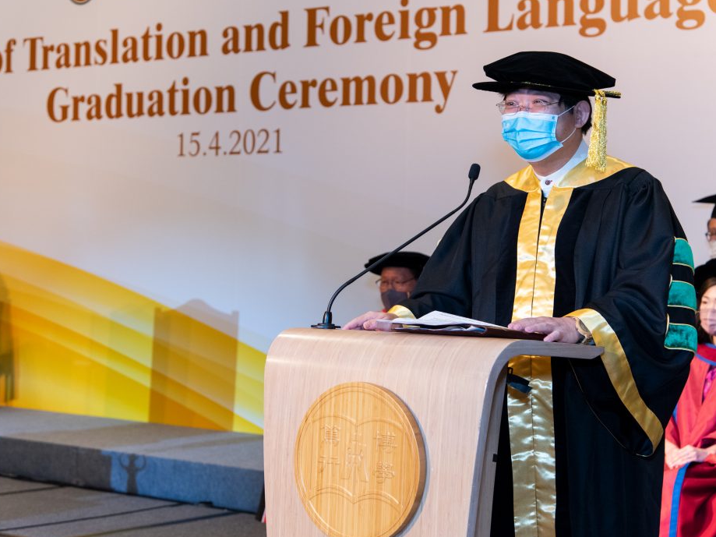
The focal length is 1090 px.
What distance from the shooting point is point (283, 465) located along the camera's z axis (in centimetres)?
192

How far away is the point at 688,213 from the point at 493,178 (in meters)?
0.95

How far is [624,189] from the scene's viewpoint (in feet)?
7.22

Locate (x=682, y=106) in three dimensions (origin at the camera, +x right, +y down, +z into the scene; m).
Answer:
(1.47, -0.73, 4.92)

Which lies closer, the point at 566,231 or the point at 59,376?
the point at 566,231

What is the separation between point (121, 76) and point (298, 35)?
1.31 metres

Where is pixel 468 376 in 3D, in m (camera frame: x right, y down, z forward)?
(0.17, 0.17, 1.70)

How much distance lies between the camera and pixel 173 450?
5523 mm

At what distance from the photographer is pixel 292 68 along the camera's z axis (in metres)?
6.11

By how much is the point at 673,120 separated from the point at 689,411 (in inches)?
61.2

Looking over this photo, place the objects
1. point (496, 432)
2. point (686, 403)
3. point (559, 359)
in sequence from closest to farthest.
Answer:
point (496, 432)
point (559, 359)
point (686, 403)

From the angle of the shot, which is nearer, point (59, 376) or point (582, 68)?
point (582, 68)

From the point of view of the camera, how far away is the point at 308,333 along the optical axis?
196 cm

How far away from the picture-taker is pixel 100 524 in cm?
476

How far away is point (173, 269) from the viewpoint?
21.3ft

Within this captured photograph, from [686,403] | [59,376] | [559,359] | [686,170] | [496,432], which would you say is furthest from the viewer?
[59,376]

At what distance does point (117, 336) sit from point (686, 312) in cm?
507

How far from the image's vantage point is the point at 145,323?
6612 mm

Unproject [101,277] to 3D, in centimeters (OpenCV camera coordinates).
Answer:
(-159, 5, 681)

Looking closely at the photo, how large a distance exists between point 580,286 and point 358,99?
3829 millimetres

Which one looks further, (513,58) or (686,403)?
(686,403)

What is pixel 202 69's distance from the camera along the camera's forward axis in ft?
21.1

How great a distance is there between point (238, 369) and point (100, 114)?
190 cm
